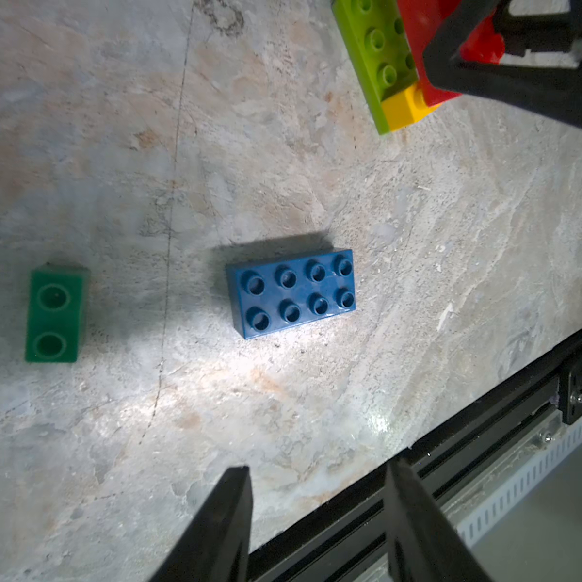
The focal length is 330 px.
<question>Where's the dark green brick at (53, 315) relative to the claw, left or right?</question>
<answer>left</answer>
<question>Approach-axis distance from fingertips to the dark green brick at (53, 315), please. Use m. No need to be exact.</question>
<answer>0.04</answer>
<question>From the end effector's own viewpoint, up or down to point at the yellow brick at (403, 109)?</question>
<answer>up</answer>
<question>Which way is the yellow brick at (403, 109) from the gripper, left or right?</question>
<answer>right</answer>
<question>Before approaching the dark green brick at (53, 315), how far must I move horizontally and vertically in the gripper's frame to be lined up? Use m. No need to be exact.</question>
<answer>left by 0.09; up by 0.03</answer>
